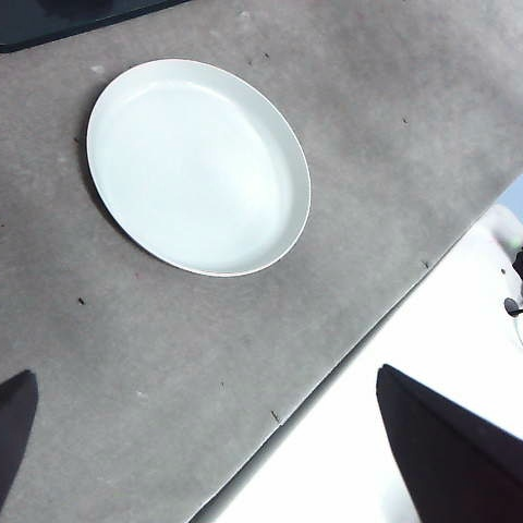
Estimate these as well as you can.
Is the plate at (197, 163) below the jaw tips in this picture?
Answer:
no
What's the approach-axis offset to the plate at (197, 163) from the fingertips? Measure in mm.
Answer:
297 mm
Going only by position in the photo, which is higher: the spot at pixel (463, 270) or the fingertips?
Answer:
the spot at pixel (463, 270)
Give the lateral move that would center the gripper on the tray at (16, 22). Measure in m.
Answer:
left: 0.14 m
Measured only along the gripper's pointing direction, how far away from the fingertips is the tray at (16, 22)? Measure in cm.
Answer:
31 cm
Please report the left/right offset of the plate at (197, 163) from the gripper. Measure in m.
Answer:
left: 0.01 m
